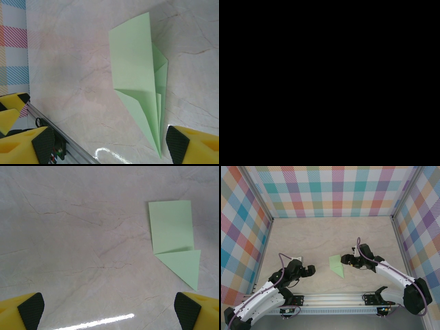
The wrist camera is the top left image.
please estimate depth for the paper @ (135,68)
A rough figure will do. 19 cm
Guess the length of the paper @ (135,68). A rough figure will do. 17 cm
